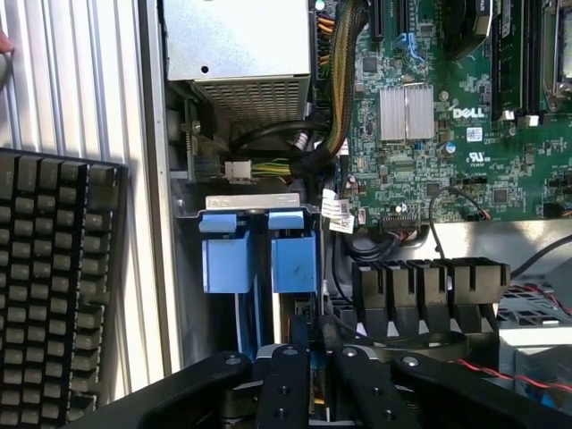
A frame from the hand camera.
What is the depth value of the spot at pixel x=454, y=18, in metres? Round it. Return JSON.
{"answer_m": 0.25}
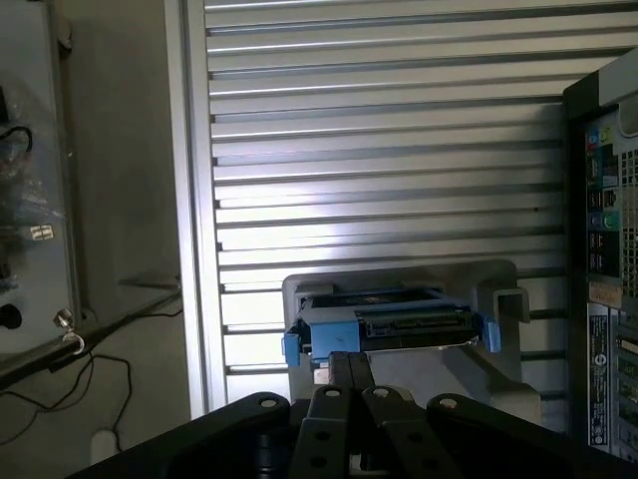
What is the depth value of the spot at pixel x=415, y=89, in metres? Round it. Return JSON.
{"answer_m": 0.36}
